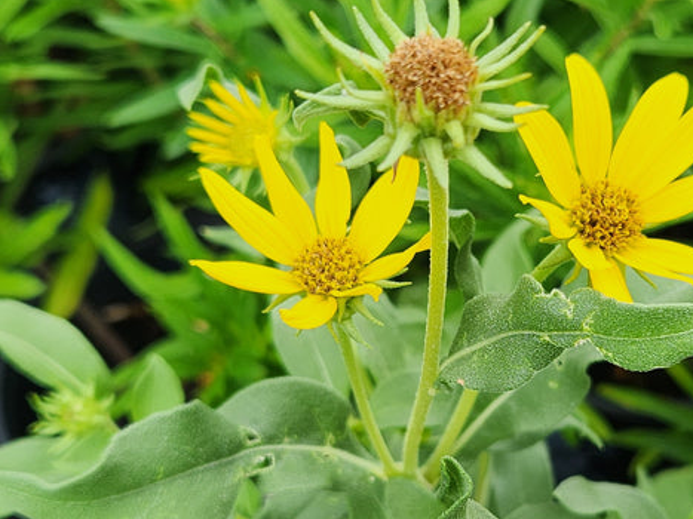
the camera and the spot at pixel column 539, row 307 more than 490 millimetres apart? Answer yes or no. no
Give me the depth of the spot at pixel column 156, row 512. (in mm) about 282 millimetres
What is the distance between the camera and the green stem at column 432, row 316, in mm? about 264 millimetres
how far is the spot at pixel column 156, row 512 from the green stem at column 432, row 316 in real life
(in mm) about 78 millimetres
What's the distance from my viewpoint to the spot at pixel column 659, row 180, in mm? about 272 millimetres
